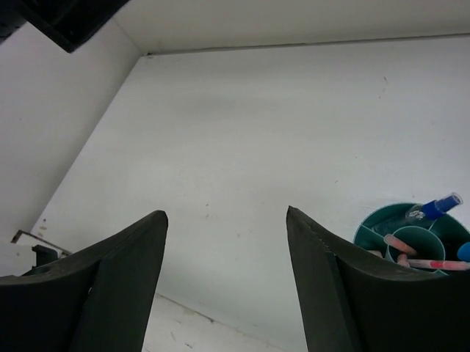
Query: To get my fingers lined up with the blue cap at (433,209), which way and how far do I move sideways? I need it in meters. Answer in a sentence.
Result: The lateral move that lines the hand up with the blue cap at (433,209) is 0.260 meters to the right.
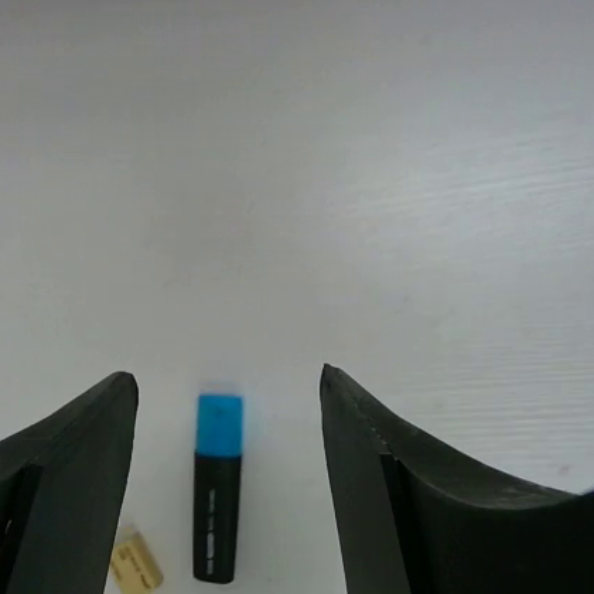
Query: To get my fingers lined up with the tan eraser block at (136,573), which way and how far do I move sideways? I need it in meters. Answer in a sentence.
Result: The lateral move that lines the hand up with the tan eraser block at (136,573) is 0.058 meters to the left.
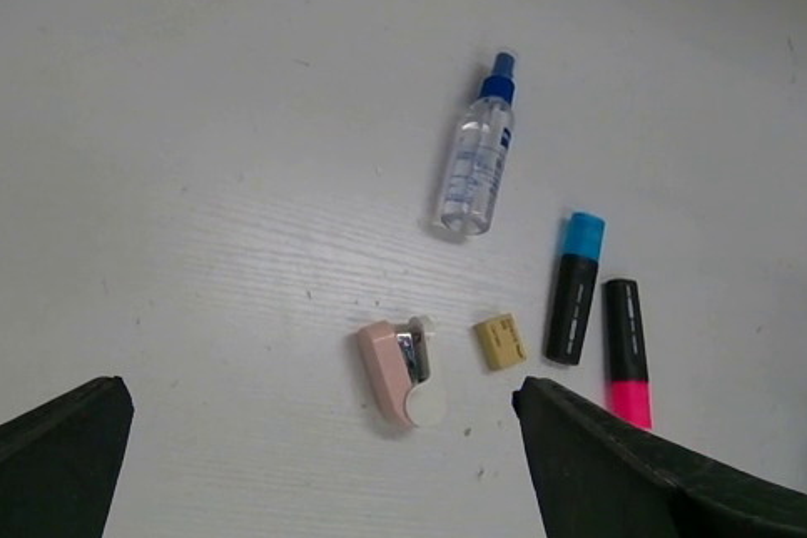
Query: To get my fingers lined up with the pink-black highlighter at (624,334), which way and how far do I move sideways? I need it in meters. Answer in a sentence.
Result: The lateral move that lines the hand up with the pink-black highlighter at (624,334) is 0.195 meters to the right.
